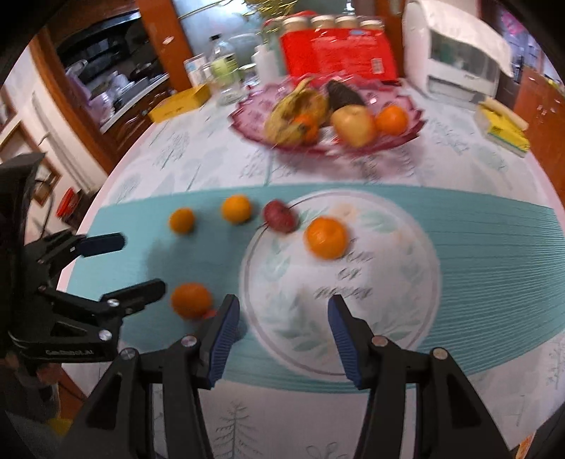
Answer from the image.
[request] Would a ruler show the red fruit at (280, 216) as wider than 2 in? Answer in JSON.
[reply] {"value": false}
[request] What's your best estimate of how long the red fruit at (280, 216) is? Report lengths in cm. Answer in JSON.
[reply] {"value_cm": 3.9}
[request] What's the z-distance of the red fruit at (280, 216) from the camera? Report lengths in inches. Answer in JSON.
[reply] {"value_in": 8.3}
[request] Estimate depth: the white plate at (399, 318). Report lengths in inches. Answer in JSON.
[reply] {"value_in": 6.5}
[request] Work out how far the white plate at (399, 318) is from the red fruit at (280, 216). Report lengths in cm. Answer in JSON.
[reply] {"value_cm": 15.0}
